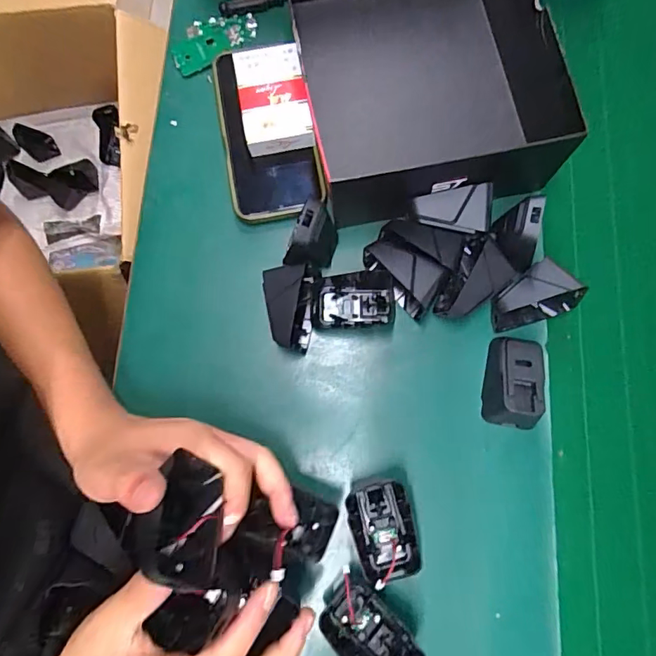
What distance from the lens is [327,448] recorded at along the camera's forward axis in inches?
14.79

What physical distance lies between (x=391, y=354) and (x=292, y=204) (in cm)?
14.9

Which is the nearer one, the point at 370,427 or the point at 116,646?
the point at 116,646

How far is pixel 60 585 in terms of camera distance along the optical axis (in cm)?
31.7

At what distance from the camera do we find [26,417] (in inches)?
11.93

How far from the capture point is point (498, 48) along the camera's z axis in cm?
41.0

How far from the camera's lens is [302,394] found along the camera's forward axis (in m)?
0.382

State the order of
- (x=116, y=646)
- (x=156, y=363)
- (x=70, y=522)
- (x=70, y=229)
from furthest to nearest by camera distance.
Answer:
(x=70, y=229), (x=156, y=363), (x=70, y=522), (x=116, y=646)

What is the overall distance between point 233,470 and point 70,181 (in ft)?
2.273

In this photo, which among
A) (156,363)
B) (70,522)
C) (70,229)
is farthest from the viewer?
(70,229)

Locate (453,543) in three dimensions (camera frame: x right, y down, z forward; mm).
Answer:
(95, 163, 364)

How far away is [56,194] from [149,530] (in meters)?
0.719

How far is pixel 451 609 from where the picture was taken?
14.00 inches

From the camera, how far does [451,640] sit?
353 millimetres

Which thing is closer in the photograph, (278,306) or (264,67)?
(278,306)

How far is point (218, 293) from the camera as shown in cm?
40.0

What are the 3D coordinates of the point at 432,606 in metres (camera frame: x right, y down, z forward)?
(0.077, 0.204, 0.357)

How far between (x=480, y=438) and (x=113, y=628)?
26.8cm

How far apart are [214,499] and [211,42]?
1.293 feet

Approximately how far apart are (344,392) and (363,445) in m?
0.043

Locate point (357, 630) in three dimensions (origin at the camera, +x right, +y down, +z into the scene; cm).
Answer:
(2.1, 21.0, 34.2)

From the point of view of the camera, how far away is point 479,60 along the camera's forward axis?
0.408 m

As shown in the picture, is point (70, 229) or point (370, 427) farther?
point (70, 229)
